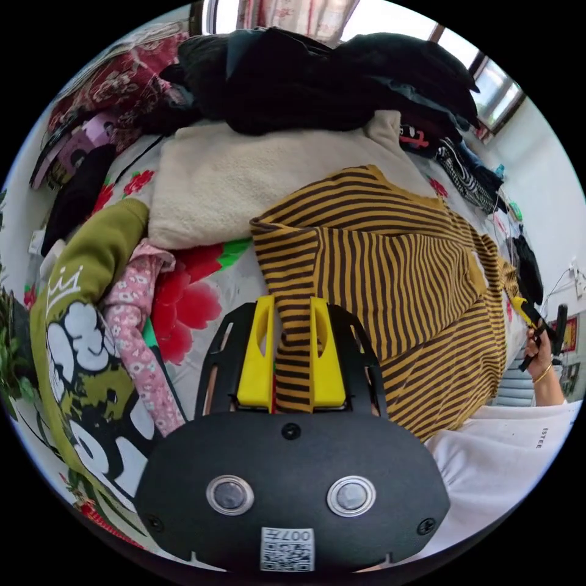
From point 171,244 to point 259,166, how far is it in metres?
0.166

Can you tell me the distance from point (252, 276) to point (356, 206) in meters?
0.175

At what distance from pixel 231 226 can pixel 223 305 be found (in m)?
0.095

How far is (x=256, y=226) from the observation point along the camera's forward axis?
0.580 ft

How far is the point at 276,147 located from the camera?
21.7 cm

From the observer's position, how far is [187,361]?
0.174 m

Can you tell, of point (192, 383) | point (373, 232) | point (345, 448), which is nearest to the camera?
point (345, 448)

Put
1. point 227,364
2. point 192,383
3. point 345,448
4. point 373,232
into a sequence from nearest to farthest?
point 345,448, point 227,364, point 192,383, point 373,232

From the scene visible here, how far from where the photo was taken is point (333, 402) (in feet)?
0.201

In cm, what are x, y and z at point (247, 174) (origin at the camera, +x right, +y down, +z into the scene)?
(-6.9, -17.5, 20.2)

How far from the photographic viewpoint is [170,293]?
186mm

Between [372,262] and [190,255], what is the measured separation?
247 mm

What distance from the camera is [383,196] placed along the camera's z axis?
0.225 m

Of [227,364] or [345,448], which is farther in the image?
[227,364]

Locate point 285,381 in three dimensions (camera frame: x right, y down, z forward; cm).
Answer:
(-1.1, 9.0, 17.1)

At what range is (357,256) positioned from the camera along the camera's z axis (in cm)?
21.6

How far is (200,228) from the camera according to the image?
0.173 metres

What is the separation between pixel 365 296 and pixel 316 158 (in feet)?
0.768

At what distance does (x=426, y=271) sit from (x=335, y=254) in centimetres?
16.1

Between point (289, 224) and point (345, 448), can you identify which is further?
point (289, 224)

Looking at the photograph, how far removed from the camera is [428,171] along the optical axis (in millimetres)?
348

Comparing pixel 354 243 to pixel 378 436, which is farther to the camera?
pixel 354 243

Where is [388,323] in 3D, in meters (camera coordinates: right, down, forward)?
(0.121, 0.033, 0.204)
